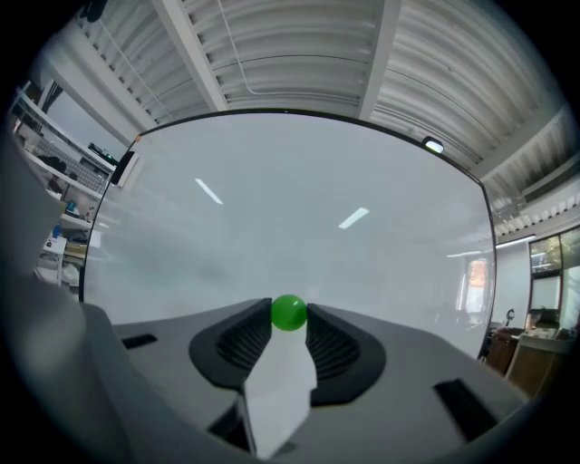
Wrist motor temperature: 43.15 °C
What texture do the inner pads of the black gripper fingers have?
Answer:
Ridged, with parallel ribs
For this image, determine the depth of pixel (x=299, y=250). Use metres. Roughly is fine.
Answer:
0.16
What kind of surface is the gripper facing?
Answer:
A large whiteboard with a dark frame
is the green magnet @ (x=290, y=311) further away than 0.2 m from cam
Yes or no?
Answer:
No.
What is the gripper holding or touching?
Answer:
The gripper has a small, round green object between its fingertips.
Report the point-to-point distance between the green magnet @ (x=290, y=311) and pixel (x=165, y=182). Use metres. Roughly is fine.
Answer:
0.32
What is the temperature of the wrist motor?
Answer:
The wrist motor temperature is 43.15 °C.
